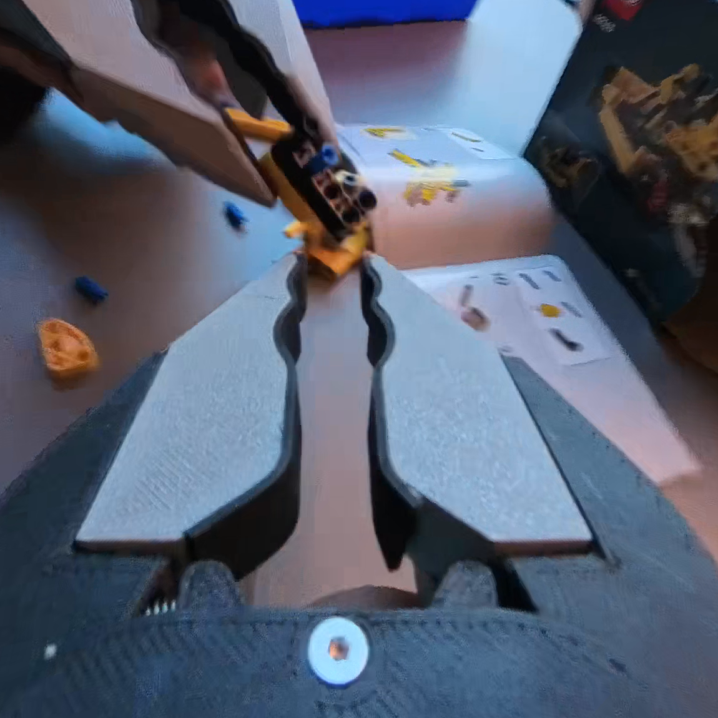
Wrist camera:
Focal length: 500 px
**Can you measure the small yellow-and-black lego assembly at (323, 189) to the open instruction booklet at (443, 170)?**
Approximately 14.3cm.

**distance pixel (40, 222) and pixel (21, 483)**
Approximately 19.4cm.

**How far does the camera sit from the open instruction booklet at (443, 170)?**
Approximately 25.5cm.

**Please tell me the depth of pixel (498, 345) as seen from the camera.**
Approximately 23.1cm.

